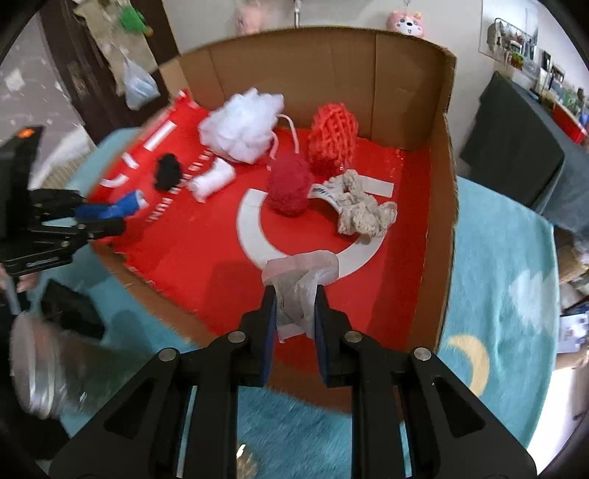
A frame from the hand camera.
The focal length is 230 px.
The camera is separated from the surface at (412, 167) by 21 cm.
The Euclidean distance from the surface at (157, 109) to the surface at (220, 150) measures 143 cm.
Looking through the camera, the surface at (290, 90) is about 23 cm away.
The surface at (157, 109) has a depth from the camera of 114 cm.
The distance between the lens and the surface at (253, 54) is 20 cm.
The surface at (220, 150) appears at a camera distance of 23 cm.
